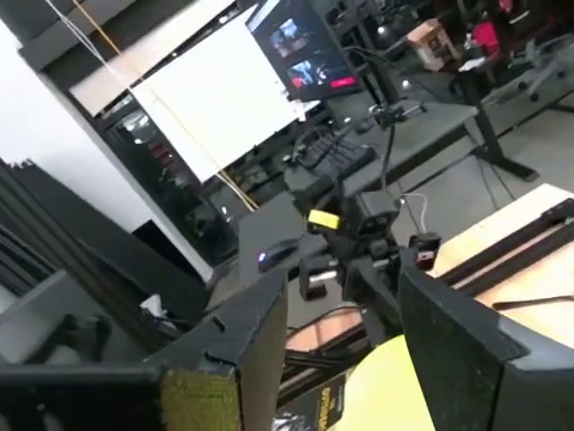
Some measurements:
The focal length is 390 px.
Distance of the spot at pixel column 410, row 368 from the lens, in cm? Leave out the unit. 60.4
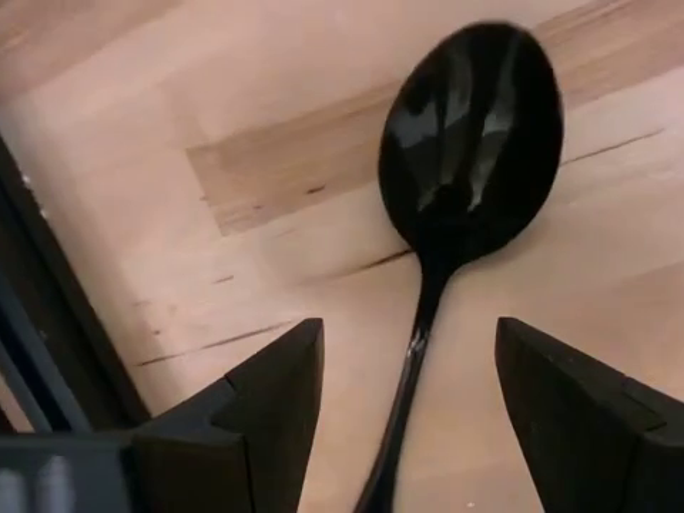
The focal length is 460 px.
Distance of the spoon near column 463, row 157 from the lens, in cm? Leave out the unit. 9.4
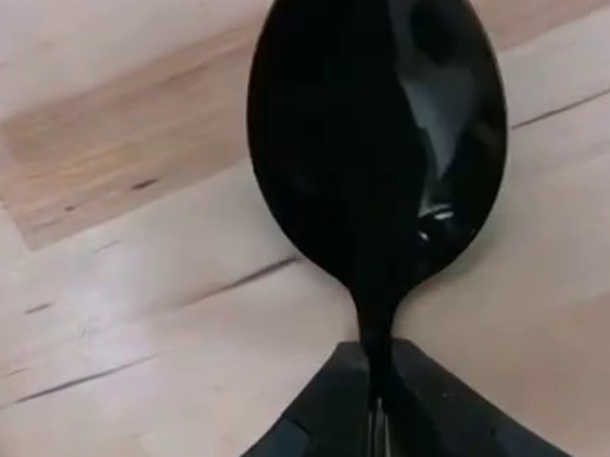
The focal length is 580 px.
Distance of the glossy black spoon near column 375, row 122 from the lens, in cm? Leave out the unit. 8.4
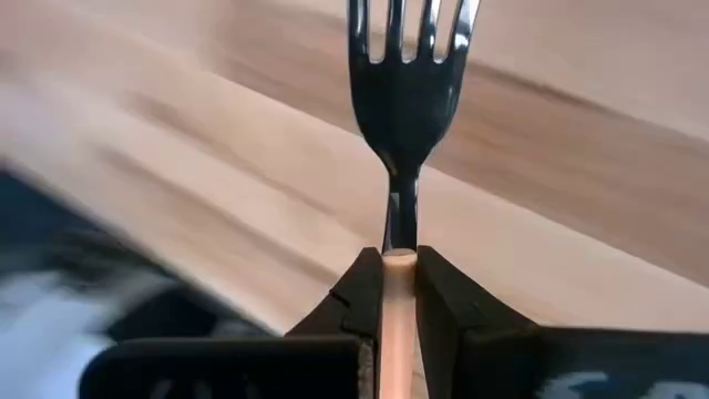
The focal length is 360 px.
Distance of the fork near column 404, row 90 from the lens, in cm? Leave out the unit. 8.8
